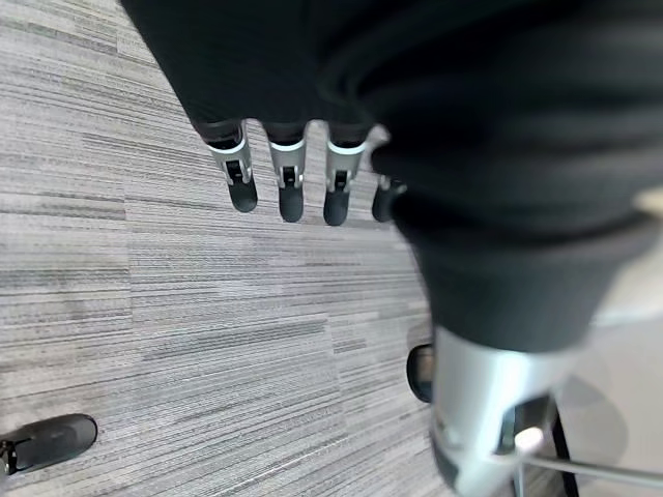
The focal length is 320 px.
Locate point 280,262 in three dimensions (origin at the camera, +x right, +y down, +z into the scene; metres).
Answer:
(-0.134, -0.011, 0.743)

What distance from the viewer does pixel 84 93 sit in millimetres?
575

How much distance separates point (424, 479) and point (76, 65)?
119.9 cm

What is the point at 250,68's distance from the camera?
0.225 feet

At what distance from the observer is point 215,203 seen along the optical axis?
678mm

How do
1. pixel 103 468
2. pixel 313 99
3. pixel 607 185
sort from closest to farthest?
pixel 607 185
pixel 313 99
pixel 103 468

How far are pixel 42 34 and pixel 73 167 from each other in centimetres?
24.7

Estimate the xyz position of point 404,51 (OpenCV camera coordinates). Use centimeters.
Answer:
(1.0, -3.2, 4.9)

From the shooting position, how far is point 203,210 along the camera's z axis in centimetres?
65.9

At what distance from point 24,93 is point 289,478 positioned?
32.84 inches

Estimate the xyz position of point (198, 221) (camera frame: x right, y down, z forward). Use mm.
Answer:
(-280, -92, 649)

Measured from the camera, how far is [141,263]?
0.575 m

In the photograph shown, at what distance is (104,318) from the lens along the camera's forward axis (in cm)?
52.8

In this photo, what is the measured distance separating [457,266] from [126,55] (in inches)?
32.62

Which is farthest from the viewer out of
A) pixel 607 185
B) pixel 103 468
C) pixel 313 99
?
pixel 103 468

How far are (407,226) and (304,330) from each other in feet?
2.304

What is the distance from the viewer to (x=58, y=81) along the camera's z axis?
55.4cm

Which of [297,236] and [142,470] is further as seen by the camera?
[297,236]

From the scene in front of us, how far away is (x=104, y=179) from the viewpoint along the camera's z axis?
0.567m

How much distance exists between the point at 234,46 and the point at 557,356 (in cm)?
8.6

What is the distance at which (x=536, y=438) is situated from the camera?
7.8 cm

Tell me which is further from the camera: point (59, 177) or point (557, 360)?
point (59, 177)

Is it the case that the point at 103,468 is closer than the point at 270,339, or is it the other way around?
the point at 103,468
